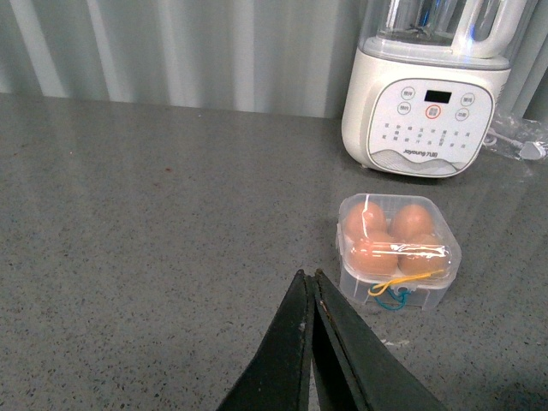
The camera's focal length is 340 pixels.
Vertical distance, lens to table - 24 cm.
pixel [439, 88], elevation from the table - 14 cm.
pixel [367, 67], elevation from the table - 15 cm.
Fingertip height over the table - 17 cm.
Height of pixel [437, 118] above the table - 11 cm.
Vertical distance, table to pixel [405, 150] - 6 cm.
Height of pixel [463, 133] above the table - 9 cm.
